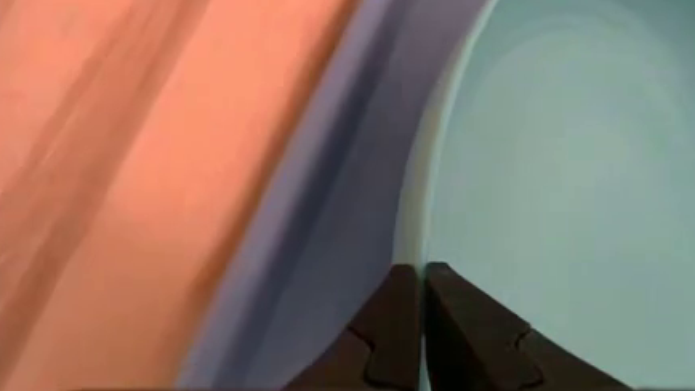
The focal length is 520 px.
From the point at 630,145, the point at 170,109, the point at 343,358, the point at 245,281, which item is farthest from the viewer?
the point at 630,145

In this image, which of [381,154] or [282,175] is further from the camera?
[381,154]

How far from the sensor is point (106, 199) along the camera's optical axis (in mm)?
153

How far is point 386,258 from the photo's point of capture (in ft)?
0.605

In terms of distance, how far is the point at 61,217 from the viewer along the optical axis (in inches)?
5.81

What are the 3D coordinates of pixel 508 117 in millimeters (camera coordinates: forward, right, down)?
(162, 51, -24)

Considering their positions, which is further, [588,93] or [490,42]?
[588,93]

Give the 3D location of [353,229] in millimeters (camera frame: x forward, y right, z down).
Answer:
(181, 2, 12)

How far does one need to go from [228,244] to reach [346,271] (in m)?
0.041

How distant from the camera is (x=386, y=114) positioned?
195 mm

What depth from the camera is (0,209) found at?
0.466 ft

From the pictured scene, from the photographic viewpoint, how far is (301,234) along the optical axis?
17.2 centimetres

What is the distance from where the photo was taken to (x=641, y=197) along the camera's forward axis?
18.6 cm

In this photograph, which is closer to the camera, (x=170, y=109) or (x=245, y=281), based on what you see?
(x=245, y=281)

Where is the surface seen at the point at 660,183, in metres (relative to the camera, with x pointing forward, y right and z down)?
(0.189, 0.117, -0.004)

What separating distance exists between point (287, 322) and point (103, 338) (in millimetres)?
53

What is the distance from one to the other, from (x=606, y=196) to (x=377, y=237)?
0.269 feet

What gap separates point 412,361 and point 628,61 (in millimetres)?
165

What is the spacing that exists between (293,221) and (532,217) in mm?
76

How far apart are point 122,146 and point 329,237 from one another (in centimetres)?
7.0

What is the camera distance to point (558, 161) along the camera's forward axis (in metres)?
0.171

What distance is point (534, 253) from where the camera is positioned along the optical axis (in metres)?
0.166

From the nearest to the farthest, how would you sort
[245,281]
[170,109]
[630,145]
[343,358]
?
[343,358] → [245,281] → [170,109] → [630,145]
